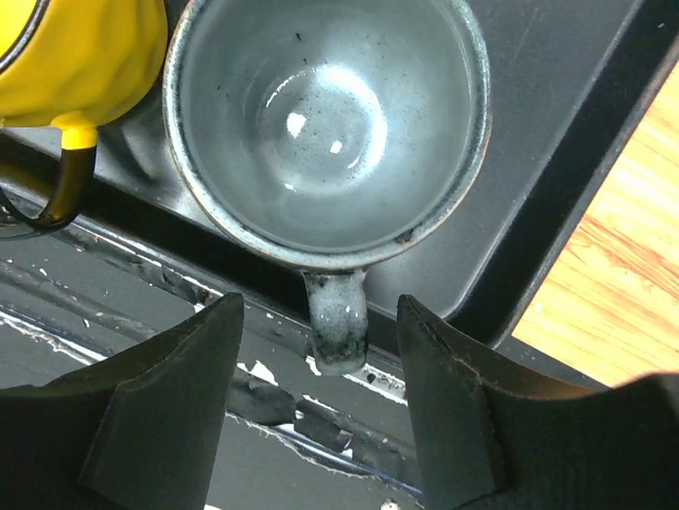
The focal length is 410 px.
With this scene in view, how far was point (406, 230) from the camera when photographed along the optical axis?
0.106 metres

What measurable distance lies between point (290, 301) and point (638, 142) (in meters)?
0.180

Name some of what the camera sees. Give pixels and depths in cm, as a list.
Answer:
- metal base rail (266, 403): 20.7 cm

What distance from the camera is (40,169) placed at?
0.172 metres

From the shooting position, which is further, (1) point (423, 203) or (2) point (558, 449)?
(1) point (423, 203)

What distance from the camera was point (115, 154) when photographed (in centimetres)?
17.8

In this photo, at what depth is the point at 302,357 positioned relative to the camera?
205mm

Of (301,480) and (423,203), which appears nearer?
(423,203)

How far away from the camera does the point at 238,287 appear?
6.84 inches

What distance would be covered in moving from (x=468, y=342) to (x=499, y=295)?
100 millimetres

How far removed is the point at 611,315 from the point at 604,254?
1.31 inches

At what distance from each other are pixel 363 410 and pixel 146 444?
0.154 m

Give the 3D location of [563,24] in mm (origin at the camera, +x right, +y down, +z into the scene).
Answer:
(101, -100, 181)

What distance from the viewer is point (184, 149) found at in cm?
9.7

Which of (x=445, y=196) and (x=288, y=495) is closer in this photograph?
(x=445, y=196)

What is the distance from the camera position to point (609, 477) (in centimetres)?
4.1

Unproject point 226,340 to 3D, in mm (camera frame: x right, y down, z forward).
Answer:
(-34, 27, 127)

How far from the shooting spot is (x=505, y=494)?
0.208 ft
